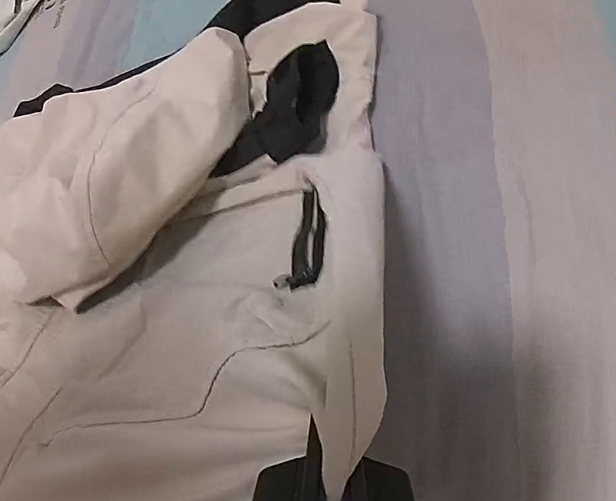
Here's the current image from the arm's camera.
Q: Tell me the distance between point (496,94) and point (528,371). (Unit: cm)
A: Approx. 23.8cm.
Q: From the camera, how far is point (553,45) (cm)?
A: Approx. 38.5cm.
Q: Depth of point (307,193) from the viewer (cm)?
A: Approx. 37.8cm.
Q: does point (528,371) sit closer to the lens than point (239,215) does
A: Yes.
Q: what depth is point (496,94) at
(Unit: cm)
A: Approx. 37.7cm.
